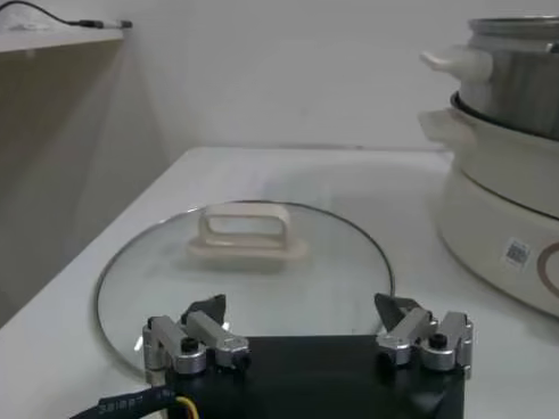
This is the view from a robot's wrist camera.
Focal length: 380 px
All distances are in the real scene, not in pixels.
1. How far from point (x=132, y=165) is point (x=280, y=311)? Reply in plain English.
They're about 0.559 metres apart.
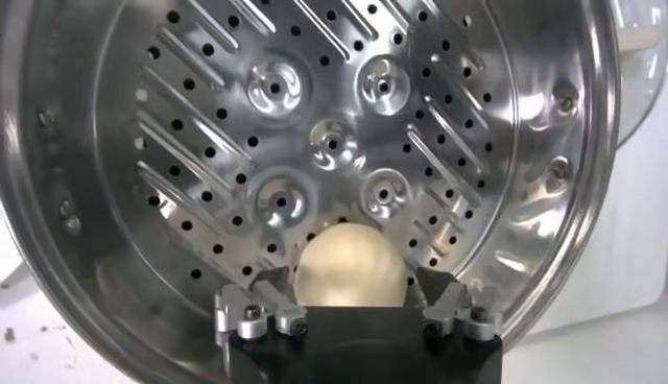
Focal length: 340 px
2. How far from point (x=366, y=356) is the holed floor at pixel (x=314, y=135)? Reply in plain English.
They're about 0.140 metres apart.
